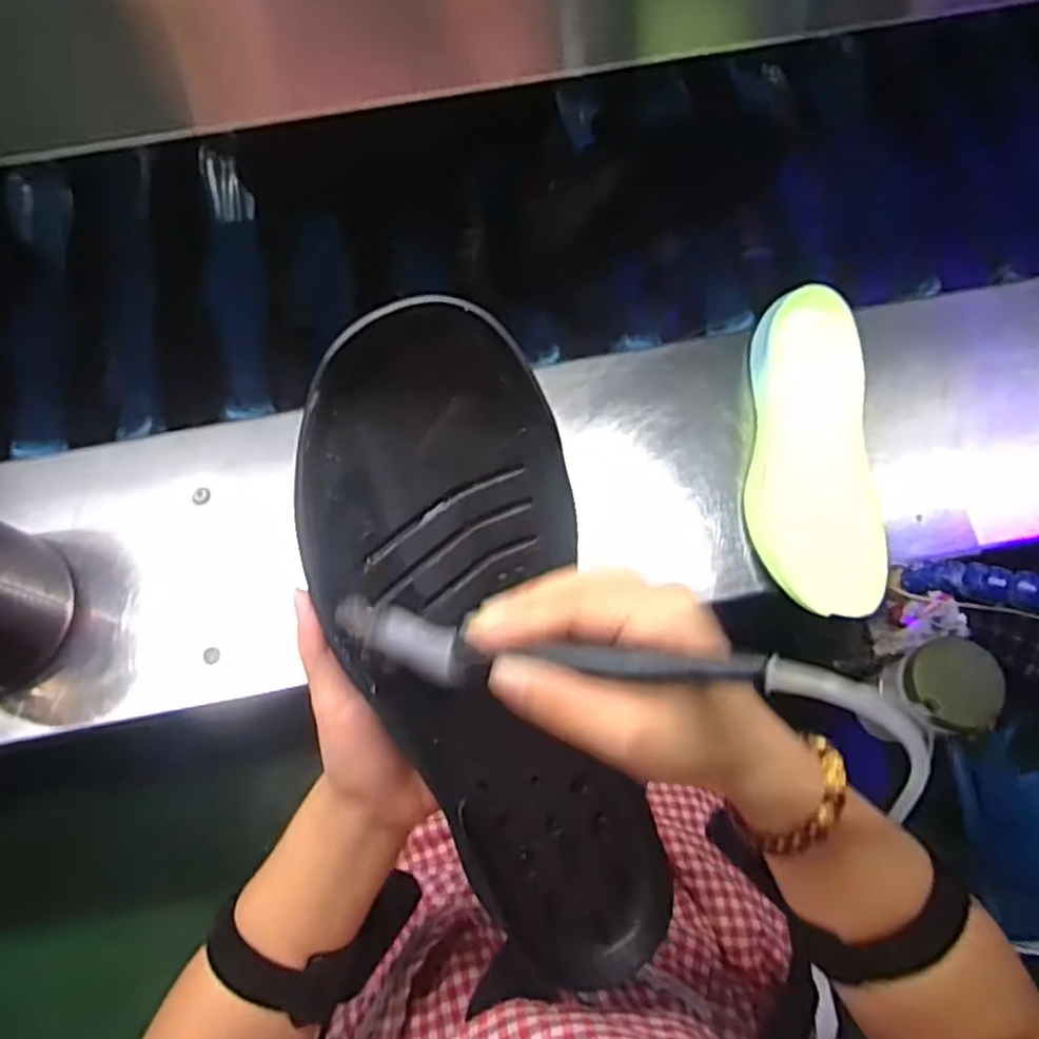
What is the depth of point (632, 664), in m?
0.28
